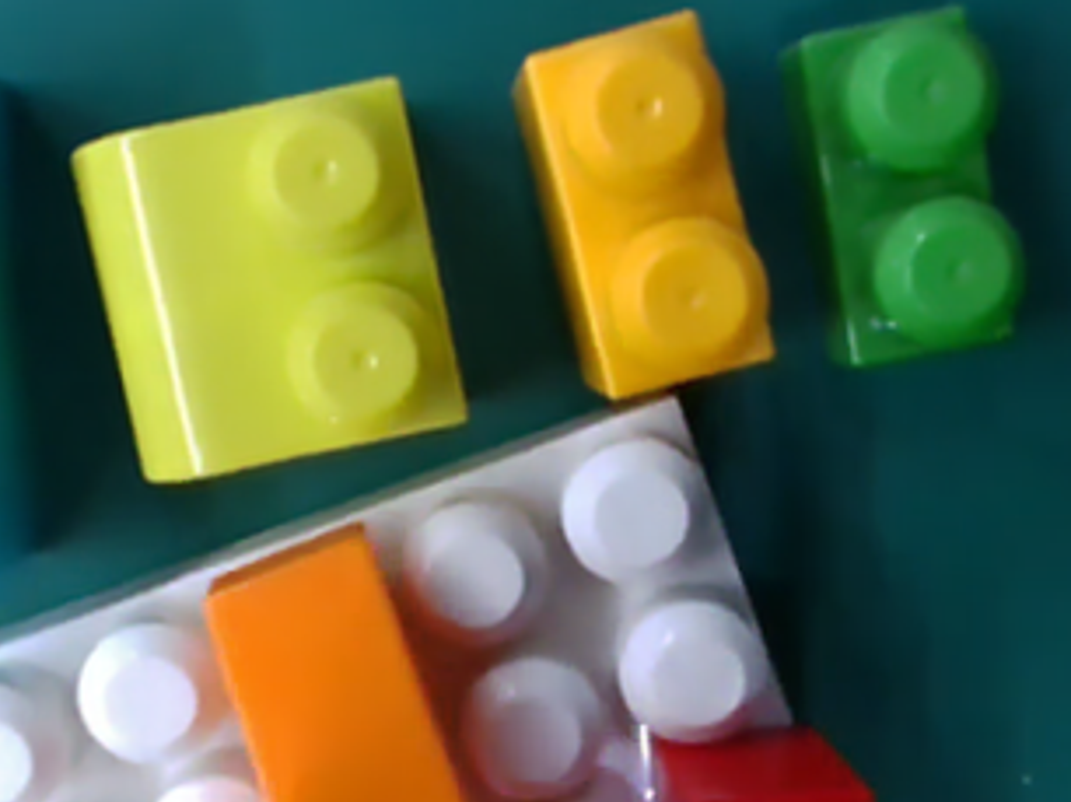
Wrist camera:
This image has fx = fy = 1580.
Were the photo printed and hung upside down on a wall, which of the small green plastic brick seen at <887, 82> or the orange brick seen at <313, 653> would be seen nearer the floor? The small green plastic brick.
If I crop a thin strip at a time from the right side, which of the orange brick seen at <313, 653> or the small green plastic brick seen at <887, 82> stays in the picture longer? The orange brick.
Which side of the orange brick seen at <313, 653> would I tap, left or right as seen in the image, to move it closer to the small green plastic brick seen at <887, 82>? Left.
